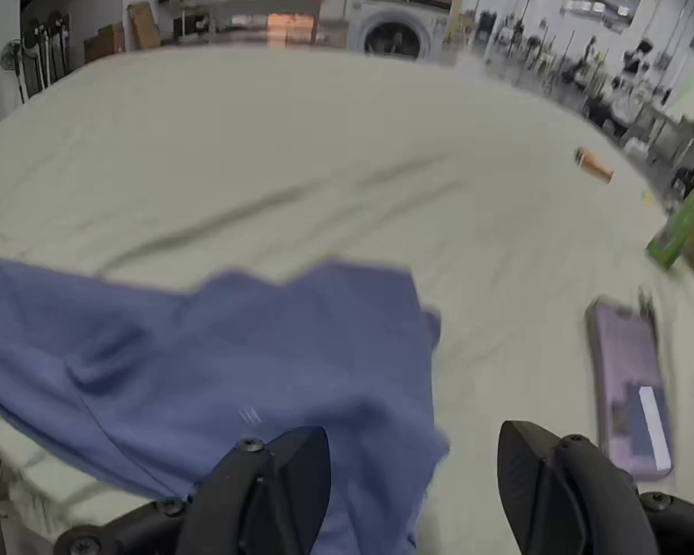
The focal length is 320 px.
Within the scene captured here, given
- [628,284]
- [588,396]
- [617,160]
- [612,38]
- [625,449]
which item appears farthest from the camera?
[612,38]

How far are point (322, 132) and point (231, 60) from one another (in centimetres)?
56.4

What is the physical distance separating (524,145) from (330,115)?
34.5 cm

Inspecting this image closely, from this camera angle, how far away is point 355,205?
312 mm

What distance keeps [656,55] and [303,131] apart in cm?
735.3

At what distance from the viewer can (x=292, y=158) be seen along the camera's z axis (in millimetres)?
365

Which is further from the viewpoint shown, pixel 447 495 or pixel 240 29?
pixel 240 29

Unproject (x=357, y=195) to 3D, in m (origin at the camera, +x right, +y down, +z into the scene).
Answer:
(0.009, -0.084, 0.324)

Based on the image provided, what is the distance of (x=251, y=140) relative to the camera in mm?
393

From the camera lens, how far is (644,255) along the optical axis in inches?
12.64

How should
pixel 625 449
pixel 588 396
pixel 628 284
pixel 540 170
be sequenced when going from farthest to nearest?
pixel 540 170 → pixel 628 284 → pixel 588 396 → pixel 625 449

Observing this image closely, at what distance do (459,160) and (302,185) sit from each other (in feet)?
0.73

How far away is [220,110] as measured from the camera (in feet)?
1.53

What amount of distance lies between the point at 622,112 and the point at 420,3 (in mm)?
3854

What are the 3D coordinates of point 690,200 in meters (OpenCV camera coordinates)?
(0.456, -0.115, 0.252)

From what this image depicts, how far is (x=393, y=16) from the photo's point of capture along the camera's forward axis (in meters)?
1.52

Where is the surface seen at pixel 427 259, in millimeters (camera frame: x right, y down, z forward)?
(68, -15, 270)

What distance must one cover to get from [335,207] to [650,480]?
368mm

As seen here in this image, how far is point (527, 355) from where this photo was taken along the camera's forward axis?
212mm

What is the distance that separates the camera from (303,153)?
0.38 m

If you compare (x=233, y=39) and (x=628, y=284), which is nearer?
(x=628, y=284)

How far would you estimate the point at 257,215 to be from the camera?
0.29 m

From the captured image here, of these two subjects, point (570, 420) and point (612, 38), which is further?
point (612, 38)
